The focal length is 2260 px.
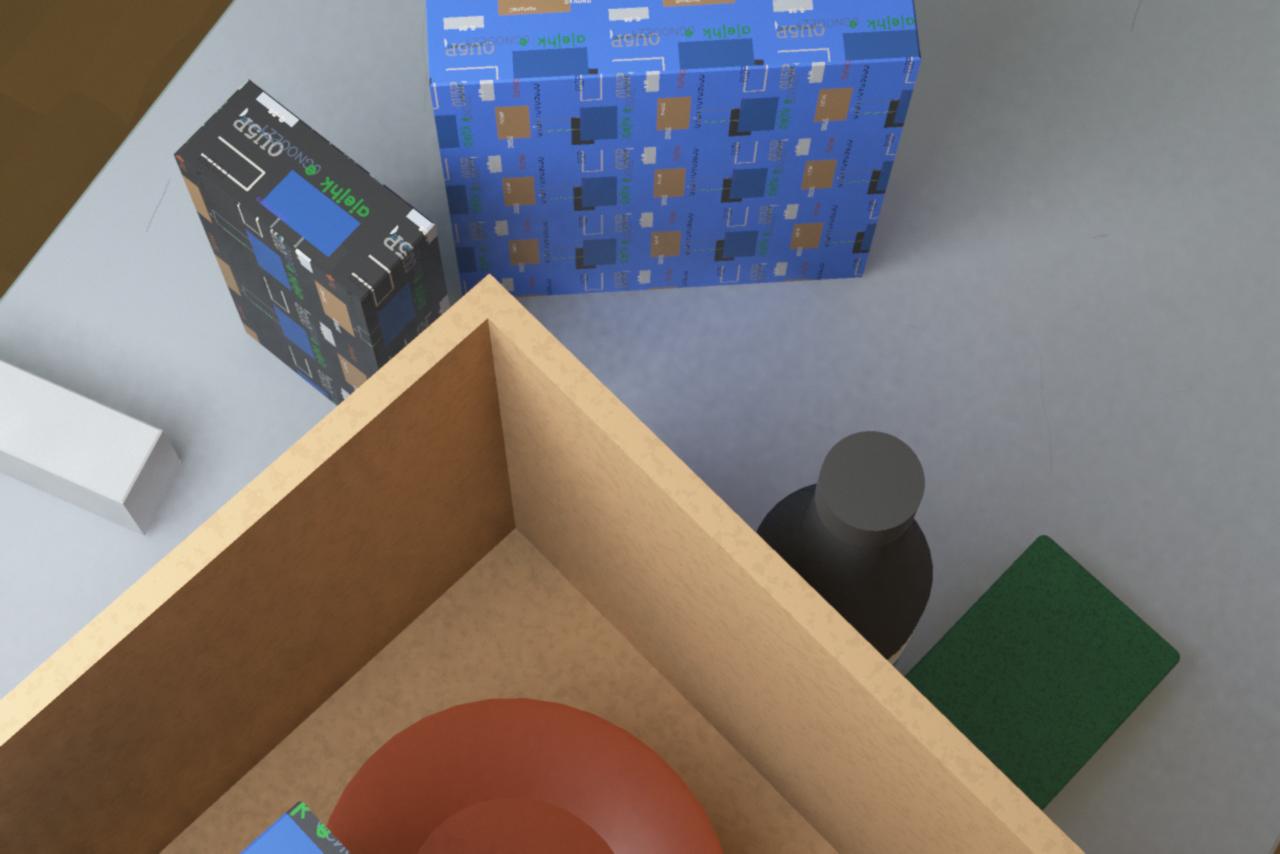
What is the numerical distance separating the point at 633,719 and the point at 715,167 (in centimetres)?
21.0

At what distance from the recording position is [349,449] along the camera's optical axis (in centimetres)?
66.4

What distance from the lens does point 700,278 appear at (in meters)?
0.905

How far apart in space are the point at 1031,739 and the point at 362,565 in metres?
0.256

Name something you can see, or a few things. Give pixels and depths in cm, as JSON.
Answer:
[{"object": "sponge", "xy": [1043, 669], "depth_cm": 83.6}]

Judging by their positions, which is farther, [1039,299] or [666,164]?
[1039,299]

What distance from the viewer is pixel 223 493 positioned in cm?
88.2

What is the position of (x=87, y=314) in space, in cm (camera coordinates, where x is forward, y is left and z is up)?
(90.6, 22.2, 4.5)

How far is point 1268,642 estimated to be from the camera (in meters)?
0.868

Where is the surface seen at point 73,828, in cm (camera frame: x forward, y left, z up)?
(73.2, 18.4, -13.0)

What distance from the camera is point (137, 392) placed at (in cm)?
89.5

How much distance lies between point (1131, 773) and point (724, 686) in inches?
6.87

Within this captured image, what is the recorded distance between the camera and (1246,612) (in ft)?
2.860

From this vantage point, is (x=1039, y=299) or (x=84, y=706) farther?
(x=1039, y=299)

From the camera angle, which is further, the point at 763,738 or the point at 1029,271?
the point at 1029,271

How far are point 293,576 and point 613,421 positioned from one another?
12.4 centimetres

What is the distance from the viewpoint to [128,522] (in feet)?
2.833

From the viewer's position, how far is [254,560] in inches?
26.50
